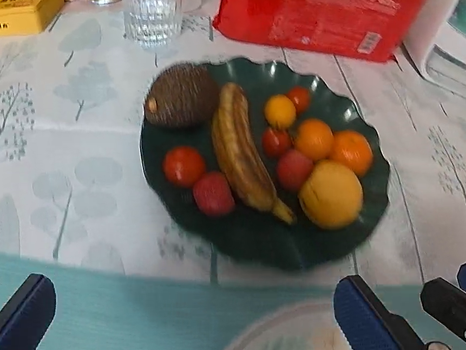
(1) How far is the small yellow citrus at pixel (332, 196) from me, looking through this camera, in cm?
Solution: It's about 24.4 cm away.
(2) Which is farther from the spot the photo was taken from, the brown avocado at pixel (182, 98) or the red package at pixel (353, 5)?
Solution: The red package is farther.
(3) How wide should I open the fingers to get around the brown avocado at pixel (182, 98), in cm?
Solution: That'd be about 6.3 cm.
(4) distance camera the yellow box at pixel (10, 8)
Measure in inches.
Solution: It's 14.8 in away.
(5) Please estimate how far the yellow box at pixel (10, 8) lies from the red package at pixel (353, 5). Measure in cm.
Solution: ~46.6 cm
